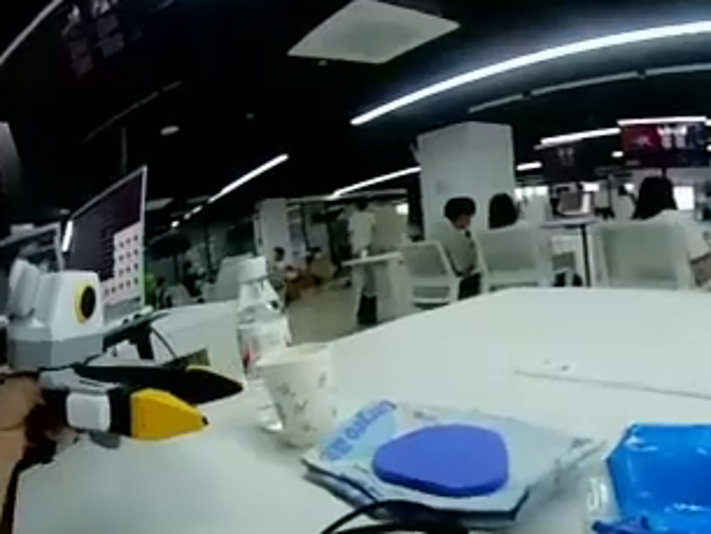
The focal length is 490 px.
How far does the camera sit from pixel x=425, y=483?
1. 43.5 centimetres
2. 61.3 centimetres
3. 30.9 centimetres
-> 3. 30.9 centimetres
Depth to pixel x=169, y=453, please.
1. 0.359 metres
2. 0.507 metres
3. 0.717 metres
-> 2. 0.507 metres
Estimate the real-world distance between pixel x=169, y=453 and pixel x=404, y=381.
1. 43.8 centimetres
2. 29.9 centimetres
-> 2. 29.9 centimetres
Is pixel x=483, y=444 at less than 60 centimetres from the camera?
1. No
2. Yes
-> 2. Yes
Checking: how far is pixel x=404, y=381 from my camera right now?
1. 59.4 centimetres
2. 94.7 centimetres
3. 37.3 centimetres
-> 1. 59.4 centimetres
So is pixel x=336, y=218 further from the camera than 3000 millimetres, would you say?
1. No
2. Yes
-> 2. Yes
